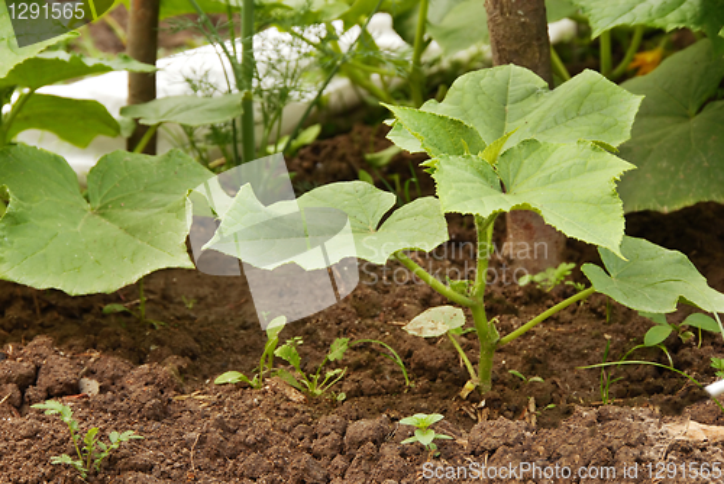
The distance of the small weed sprout at x=86, y=442 from the plant stalk at x=433, y=281 is about 19.6cm.
Between the green stem at x=546, y=315 and the broad lobed leaf at x=187, y=110, the distance is 32.4cm.
Looking at the small weed sprout at x=86, y=442 and the large green leaf at x=539, y=106, the camera sits closer to the small weed sprout.
